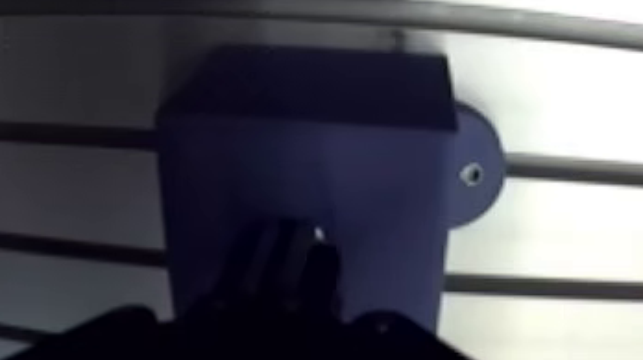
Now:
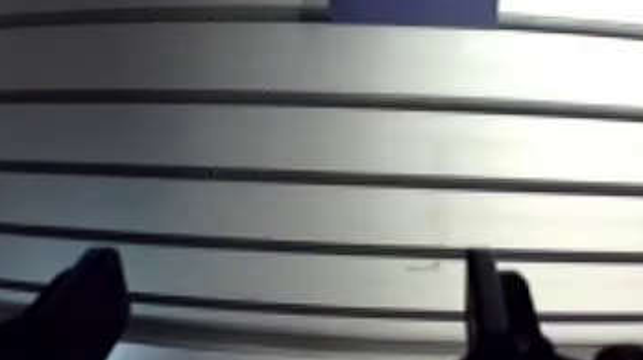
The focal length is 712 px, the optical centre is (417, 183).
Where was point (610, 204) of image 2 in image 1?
out of view
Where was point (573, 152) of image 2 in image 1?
out of view
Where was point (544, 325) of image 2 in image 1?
out of view
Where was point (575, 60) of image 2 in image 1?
[554, 327]
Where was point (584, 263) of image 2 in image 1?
out of view
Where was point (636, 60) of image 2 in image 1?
[638, 324]
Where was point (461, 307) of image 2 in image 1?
out of view
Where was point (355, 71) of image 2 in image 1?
hidden
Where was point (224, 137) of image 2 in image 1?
out of view
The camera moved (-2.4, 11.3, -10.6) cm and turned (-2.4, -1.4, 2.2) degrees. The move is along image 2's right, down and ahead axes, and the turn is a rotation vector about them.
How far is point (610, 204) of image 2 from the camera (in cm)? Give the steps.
Match in image 1: out of view, so can't triangulate
Depth ≈ 42.8 cm
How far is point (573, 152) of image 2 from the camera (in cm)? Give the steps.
Match in image 1: out of view, so can't triangulate
Depth ≈ 41.2 cm
